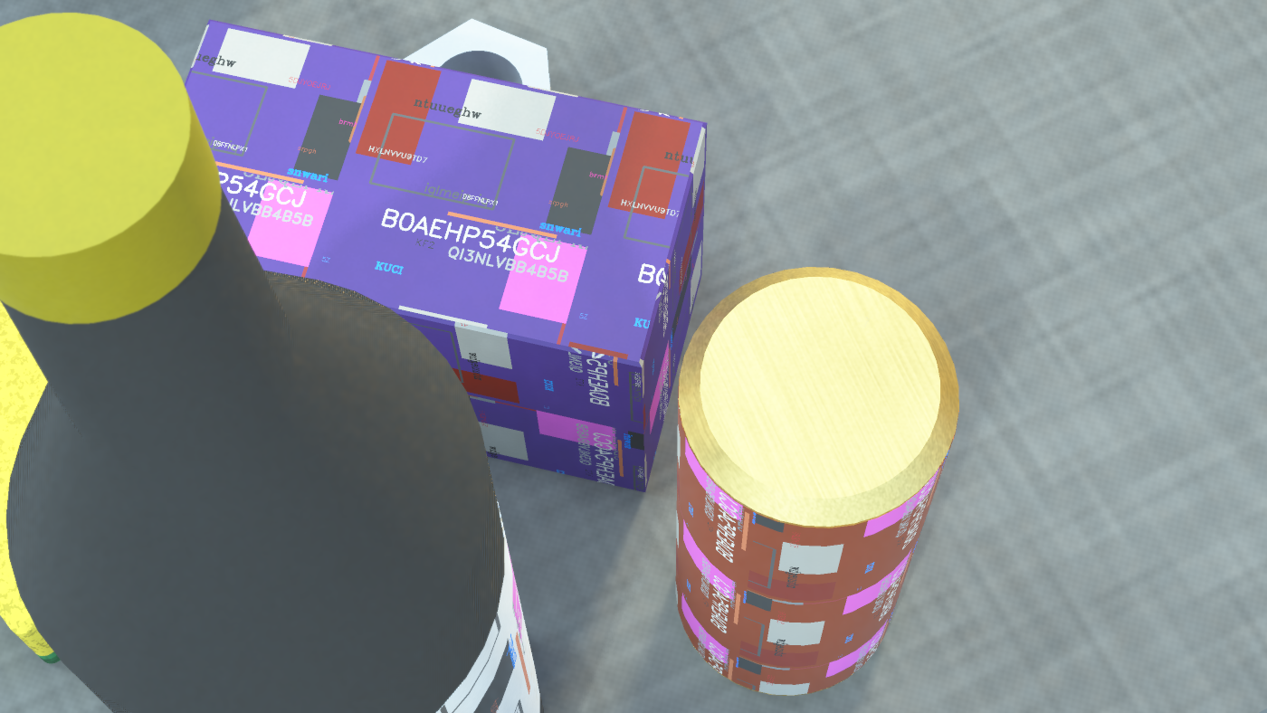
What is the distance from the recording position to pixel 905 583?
517mm

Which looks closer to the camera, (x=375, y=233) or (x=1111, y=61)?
(x=375, y=233)

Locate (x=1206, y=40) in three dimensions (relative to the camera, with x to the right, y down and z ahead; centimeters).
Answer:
(15.7, -8.7, 57.7)

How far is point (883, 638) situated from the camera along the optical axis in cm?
51.2

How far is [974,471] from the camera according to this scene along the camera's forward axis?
52.8 centimetres

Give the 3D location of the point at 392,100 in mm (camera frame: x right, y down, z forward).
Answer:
(-55, -58, 479)

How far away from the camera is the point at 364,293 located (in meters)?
0.460

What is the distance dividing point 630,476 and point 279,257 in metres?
0.108

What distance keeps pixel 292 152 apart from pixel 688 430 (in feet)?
0.436

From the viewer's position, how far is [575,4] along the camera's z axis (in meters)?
0.585

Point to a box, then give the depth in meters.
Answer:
(476, 229), 0.466 meters

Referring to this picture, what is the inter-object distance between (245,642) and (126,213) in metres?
0.099

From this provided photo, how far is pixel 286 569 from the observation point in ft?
0.970

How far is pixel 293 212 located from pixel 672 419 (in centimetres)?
11.9

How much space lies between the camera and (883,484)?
0.385 m

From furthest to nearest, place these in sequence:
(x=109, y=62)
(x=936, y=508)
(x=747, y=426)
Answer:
(x=936, y=508)
(x=747, y=426)
(x=109, y=62)

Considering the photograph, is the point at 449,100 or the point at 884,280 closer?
the point at 449,100

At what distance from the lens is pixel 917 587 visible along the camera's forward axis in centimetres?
51.6
